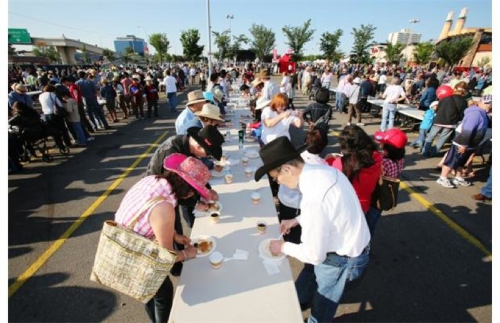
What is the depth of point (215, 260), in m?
2.252
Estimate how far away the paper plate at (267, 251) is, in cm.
239.6
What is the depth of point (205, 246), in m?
2.570
